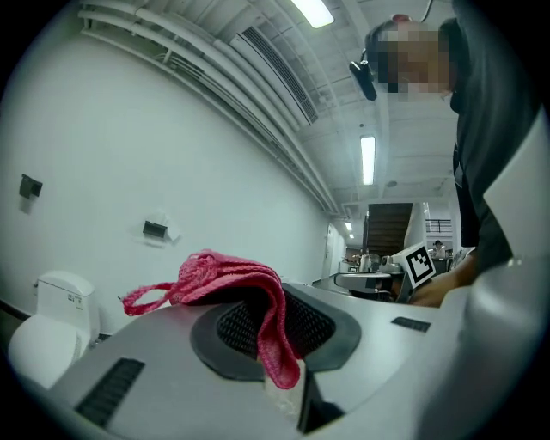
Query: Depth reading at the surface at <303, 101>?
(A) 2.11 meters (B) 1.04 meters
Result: (B)
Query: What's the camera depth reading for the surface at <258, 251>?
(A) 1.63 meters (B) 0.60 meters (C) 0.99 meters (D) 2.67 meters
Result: (A)
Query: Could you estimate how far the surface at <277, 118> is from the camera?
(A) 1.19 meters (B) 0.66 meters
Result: (A)
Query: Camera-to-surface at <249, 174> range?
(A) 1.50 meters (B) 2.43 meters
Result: (A)
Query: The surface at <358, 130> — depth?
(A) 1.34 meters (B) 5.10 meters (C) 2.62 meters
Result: (A)
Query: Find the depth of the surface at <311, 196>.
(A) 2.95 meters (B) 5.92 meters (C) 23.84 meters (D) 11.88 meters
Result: (A)
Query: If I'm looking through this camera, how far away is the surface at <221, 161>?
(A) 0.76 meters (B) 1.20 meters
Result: (B)
